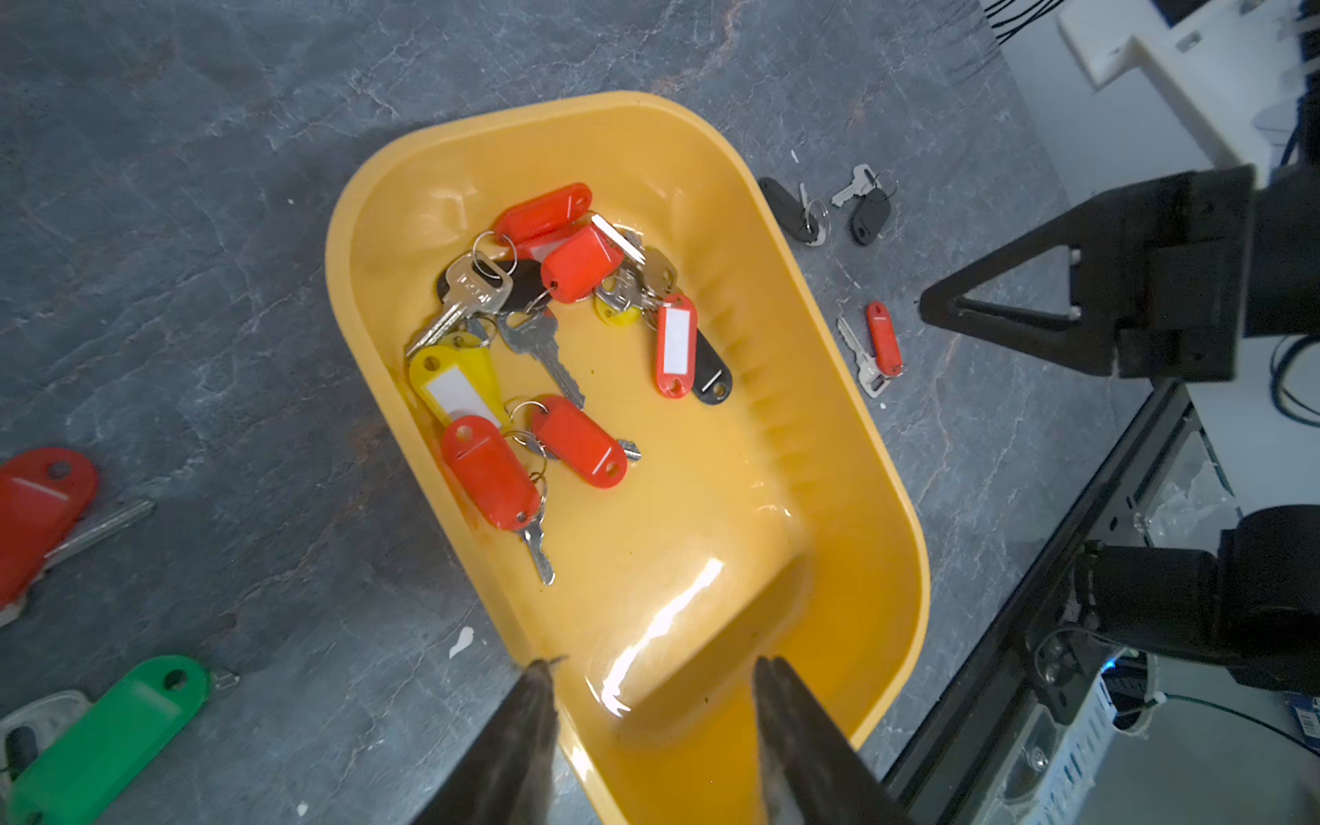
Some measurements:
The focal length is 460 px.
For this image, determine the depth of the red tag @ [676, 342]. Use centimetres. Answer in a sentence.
The photo places the red tag @ [676, 342] at a depth of 22.9 centimetres.
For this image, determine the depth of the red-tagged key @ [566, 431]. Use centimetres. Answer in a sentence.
The photo places the red-tagged key @ [566, 431] at a depth of 20.2 centimetres.
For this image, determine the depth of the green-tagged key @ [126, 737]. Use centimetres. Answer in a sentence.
The photo places the green-tagged key @ [126, 737] at a depth of 13.7 centimetres.
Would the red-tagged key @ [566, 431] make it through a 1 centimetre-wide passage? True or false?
False.
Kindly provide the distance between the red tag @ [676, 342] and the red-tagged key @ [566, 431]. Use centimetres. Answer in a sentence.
A string stretched from the red tag @ [676, 342] to the red-tagged key @ [566, 431] would measure 6.9 centimetres.
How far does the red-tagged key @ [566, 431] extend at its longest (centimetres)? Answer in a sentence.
The object referred to as the red-tagged key @ [566, 431] is roughly 5.0 centimetres long.
